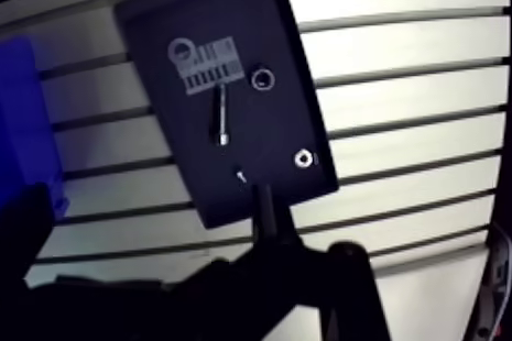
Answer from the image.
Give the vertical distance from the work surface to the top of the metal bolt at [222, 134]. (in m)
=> 0.021 metres.
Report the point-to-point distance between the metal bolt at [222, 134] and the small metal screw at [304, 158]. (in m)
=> 0.080 metres.
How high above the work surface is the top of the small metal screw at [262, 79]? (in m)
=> 0.018 metres.
